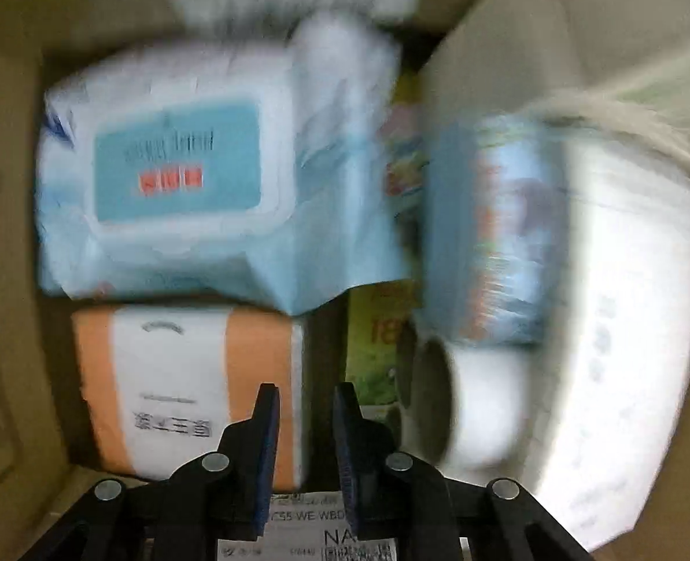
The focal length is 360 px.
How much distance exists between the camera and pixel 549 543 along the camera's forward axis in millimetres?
52

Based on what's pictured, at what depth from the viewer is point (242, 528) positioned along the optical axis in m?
0.063

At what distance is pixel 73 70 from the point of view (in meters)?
0.114

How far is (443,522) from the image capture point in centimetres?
5.6

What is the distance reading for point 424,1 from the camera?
11.4cm

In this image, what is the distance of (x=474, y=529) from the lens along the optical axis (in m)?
0.063

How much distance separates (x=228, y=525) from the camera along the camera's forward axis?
0.063 metres

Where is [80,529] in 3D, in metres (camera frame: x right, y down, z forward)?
(-0.054, 0.053, 0.045)

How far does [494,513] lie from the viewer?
0.193ft

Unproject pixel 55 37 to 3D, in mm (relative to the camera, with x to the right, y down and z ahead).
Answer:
(-129, -118, 94)

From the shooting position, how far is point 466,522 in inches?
2.46

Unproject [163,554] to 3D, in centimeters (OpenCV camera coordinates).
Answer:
(-3.2, 5.1, 4.5)
